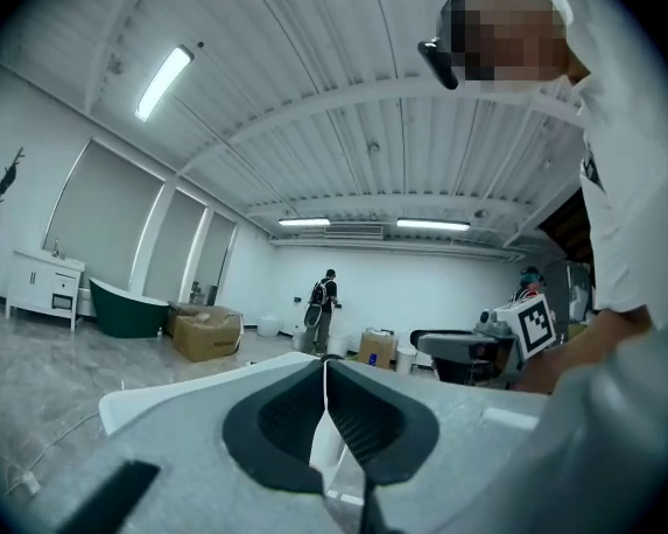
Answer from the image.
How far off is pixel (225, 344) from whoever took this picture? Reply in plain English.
Estimated at 2.20 meters.

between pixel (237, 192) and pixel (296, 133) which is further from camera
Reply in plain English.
It would be pixel (237, 192).

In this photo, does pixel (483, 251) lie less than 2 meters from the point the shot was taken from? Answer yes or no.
no

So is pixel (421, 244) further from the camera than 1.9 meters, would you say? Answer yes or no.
yes

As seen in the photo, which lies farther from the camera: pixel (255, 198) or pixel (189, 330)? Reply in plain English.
That would be pixel (255, 198).

